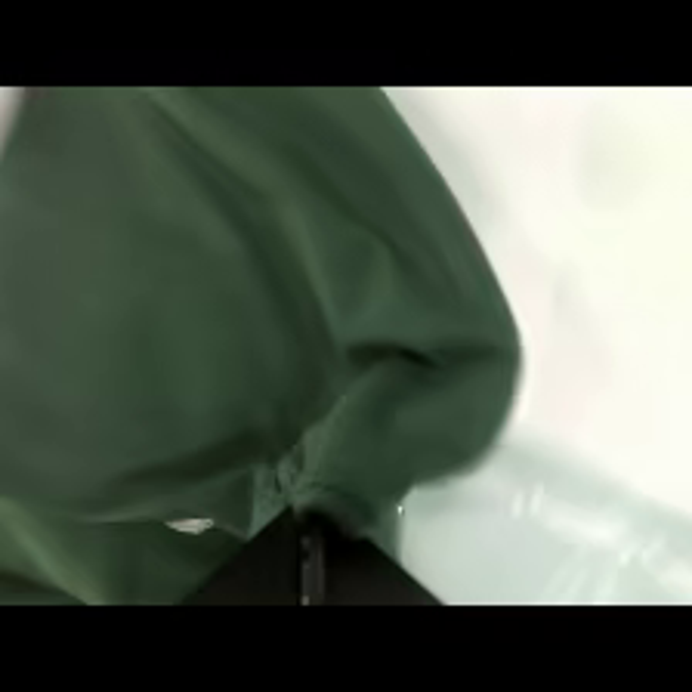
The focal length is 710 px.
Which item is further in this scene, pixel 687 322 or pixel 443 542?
pixel 443 542

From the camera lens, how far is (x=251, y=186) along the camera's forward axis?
22.0 centimetres

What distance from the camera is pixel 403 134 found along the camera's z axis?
0.207 metres

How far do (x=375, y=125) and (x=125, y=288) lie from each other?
0.103 m

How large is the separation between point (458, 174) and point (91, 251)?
12.7cm

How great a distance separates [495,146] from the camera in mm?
200

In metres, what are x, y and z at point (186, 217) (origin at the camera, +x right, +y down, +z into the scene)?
(-0.037, -0.055, 0.233)

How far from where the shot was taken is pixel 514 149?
19.7 cm

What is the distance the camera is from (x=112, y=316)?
0.831 ft

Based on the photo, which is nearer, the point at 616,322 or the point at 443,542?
the point at 616,322

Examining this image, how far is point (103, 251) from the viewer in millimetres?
247

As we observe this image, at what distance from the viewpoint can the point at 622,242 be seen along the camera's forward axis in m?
0.192

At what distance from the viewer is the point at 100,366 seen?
0.259 m

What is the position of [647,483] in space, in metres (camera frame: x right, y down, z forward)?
(0.107, 0.031, 0.219)

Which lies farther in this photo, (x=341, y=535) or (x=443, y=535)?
(x=443, y=535)

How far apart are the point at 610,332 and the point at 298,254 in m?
0.095

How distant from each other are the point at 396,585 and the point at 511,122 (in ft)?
0.426

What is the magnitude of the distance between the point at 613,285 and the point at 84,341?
0.177 metres

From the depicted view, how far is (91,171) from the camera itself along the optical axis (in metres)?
0.239

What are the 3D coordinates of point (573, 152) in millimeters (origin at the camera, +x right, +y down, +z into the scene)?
(72, -62, 188)

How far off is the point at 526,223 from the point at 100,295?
145mm
